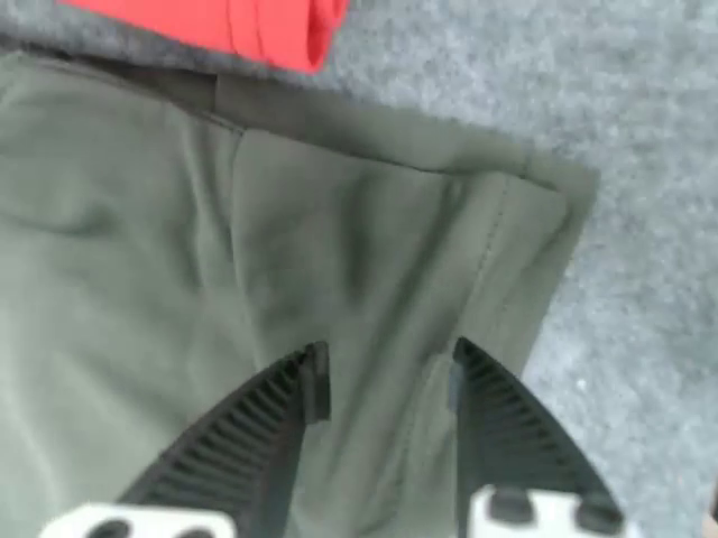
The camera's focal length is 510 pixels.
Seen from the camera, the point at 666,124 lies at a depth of 13 centimetres.
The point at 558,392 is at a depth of 15 centimetres.
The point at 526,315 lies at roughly 14 centimetres from the camera.
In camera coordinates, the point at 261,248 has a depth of 13 centimetres.
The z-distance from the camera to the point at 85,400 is 16 centimetres.
